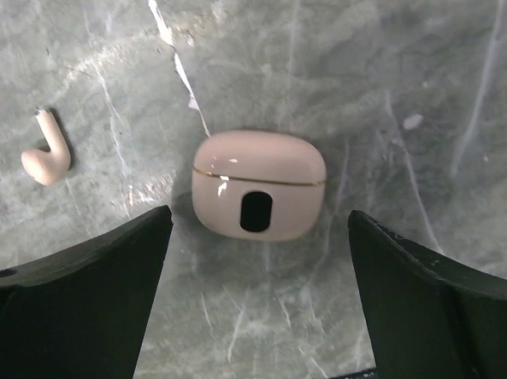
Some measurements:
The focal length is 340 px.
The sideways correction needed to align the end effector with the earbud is 9.0 cm left.
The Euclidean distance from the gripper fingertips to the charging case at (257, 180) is 2.8 cm.
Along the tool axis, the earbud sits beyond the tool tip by 1.0 cm.
